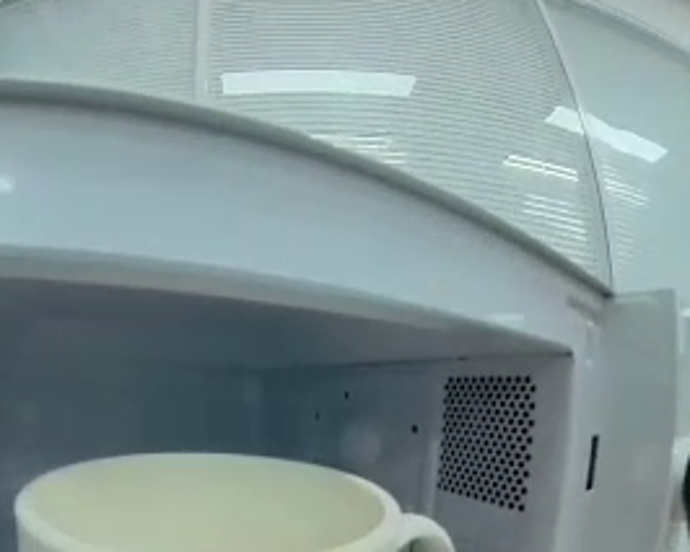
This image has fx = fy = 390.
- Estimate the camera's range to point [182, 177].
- I'd estimate 2.9in.
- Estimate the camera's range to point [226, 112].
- I'd estimate 3.1in.
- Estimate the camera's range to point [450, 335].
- I'd estimate 5.3in.
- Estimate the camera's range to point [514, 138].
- I'd estimate 40.3in.
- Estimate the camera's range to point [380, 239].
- I'd estimate 4.0in.
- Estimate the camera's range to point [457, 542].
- I'd estimate 6.7in.
